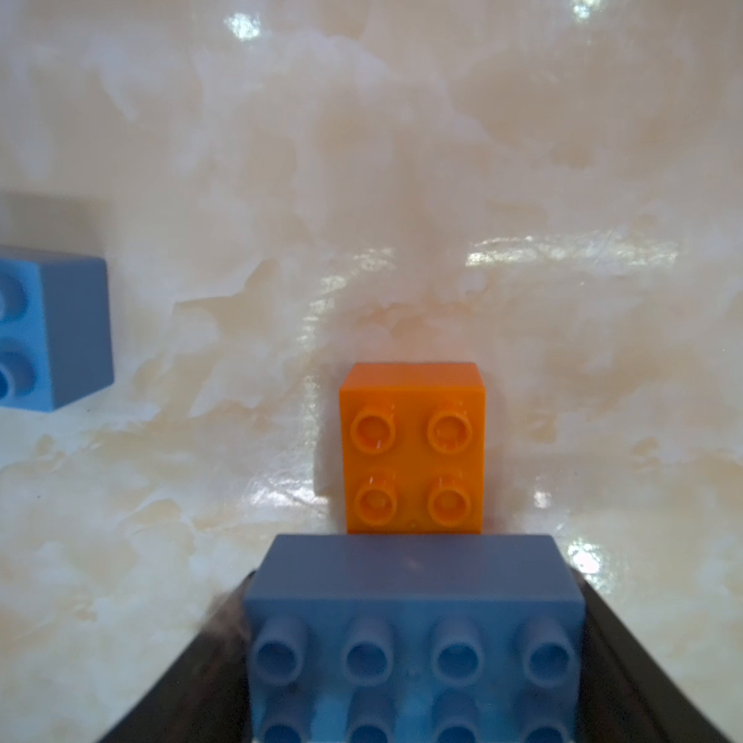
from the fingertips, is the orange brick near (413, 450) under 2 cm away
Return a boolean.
false
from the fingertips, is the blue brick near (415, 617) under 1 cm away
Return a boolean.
false
